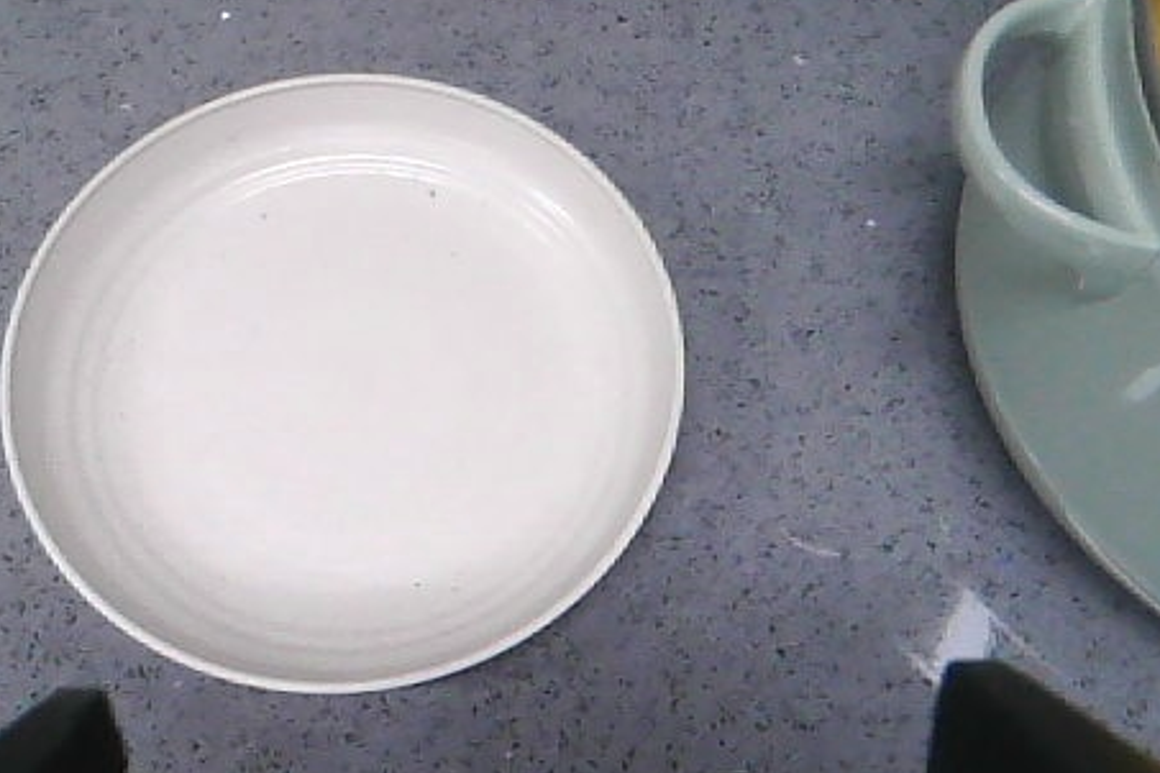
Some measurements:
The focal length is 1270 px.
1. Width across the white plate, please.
19.2 cm
